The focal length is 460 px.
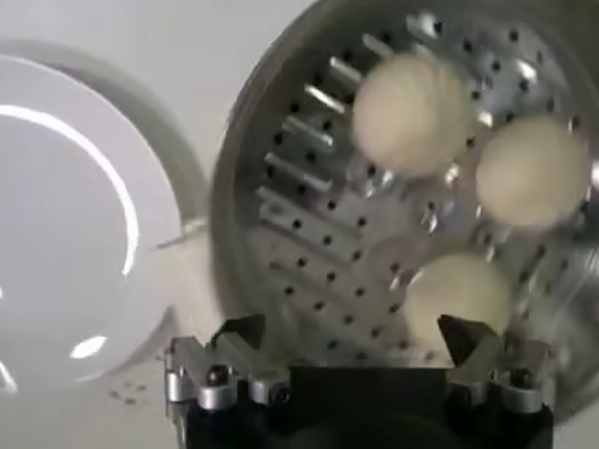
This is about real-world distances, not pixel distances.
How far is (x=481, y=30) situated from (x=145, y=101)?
30.1 centimetres

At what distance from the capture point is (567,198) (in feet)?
0.93

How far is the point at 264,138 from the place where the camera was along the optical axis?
0.31m

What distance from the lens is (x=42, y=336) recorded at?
486 mm

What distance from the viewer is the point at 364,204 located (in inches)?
12.87

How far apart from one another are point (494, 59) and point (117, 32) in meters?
0.33

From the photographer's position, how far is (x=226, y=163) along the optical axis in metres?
0.24

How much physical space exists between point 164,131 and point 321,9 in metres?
0.26

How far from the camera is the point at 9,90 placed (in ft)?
1.36

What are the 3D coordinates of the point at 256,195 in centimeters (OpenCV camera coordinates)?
(-2.9, -2.0, 32.1)

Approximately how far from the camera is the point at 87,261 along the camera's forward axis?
469 mm

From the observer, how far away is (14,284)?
0.47m

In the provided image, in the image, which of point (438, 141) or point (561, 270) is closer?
point (438, 141)

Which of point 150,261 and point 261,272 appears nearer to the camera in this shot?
point 261,272

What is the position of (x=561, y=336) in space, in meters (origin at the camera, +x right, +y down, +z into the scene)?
(0.191, 0.081, 0.321)

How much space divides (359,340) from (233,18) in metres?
0.30

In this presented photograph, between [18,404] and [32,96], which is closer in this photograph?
[32,96]

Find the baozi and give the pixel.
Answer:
(413,103)
